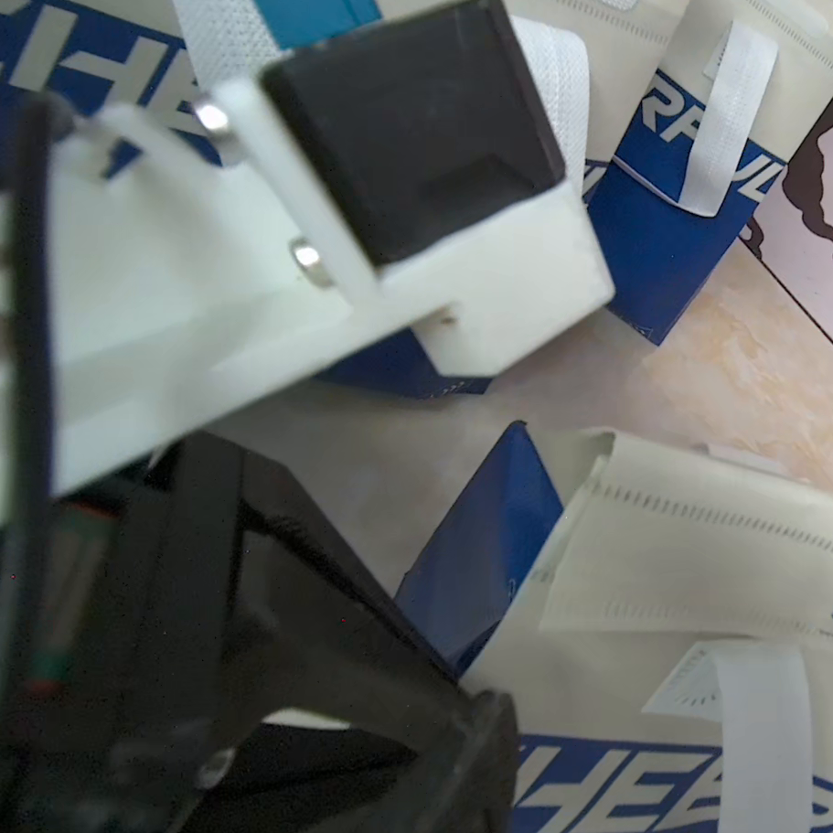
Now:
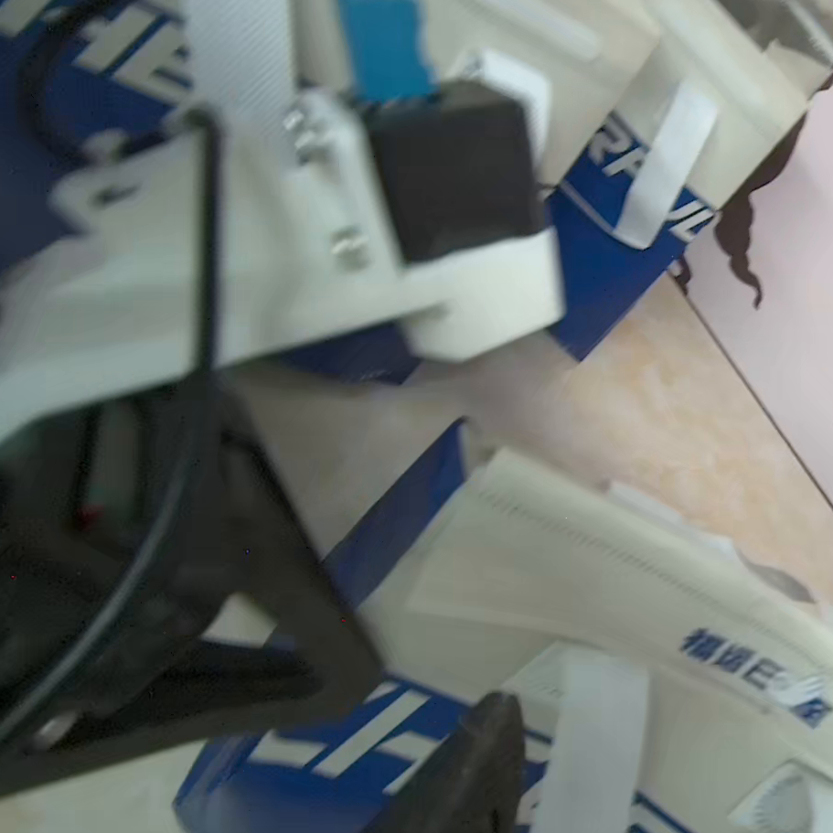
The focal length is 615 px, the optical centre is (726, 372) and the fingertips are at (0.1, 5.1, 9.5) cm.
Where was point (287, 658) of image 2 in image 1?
[389, 744]
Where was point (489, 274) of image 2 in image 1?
[504, 254]
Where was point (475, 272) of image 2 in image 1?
[483, 256]
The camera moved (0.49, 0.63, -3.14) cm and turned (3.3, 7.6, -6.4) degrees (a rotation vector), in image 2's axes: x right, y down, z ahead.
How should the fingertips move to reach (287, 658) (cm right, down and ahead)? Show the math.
Match in image 1: (389, 744)
Lens distortion: small
Without the rotation = (389, 744) rotated by (-3.3, -7.6, 6.4) degrees = (209, 782)
Parallax in y = 782 - 658 = 124 px
Pixels from centre = 782 - 372 = 410 px
Depth = (focal length · move down - pixels from centre · move ahead) / parallax = (615 · 0.63 - 410 · (-3.14)) / 124 = (387.45 - (-1287.4)) / 124 = 1674.85 / 124 = 13.5 cm
Right of the camera ≈ -9.6 cm
Down from the camera ≈ 5.9 cm
Offset = (right, down, depth) - fingertips = (-9.6, 5.9, 13.5) - (0.1, 5.1, 9.5) = (-9.7, 0.8, 4.0) cm
If I closed now, would that point be between the fingertips? no
